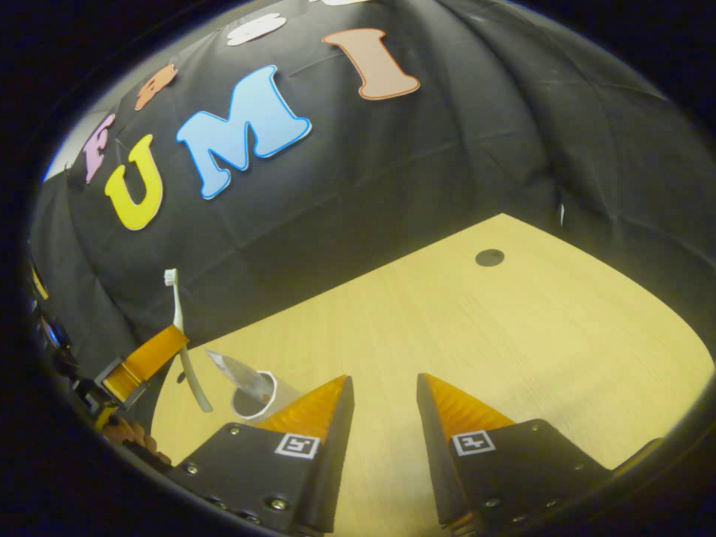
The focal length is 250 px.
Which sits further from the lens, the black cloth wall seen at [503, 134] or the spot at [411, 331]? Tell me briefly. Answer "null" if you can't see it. The black cloth wall seen at [503, 134].
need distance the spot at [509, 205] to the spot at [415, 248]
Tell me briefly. Straight line: 0.301 m.
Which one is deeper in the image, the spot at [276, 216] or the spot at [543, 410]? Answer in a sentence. I think the spot at [276, 216].
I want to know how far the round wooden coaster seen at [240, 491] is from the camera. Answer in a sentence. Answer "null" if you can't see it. null
